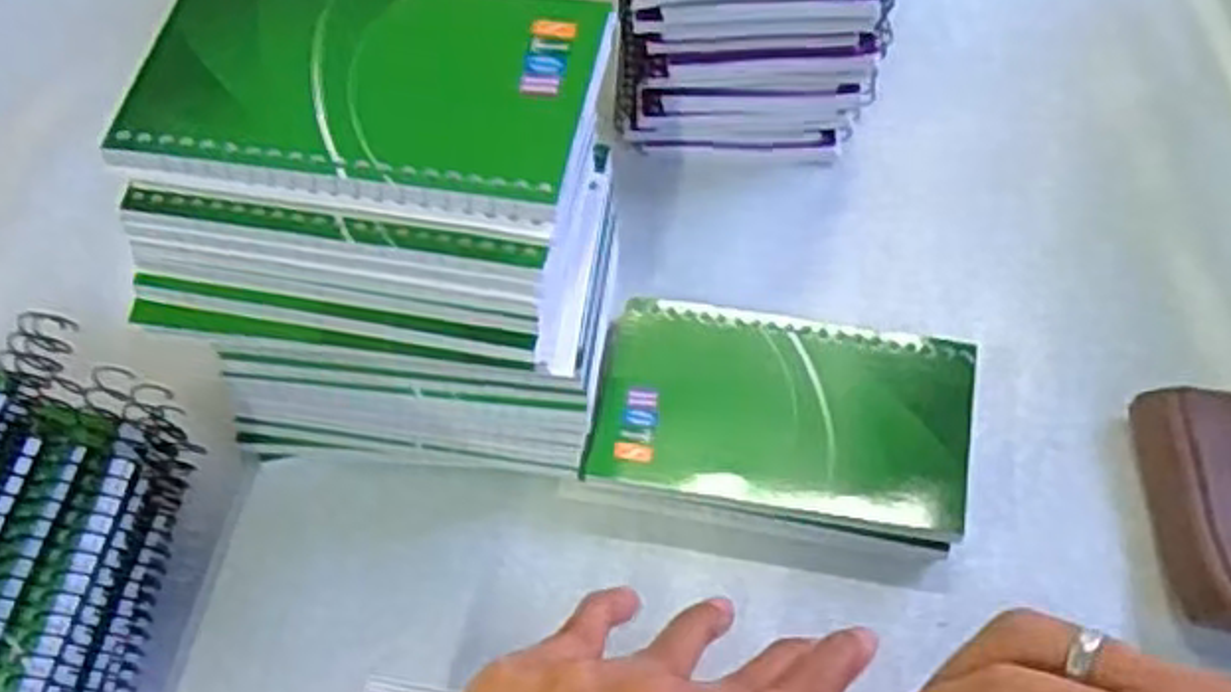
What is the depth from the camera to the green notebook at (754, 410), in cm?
42.0
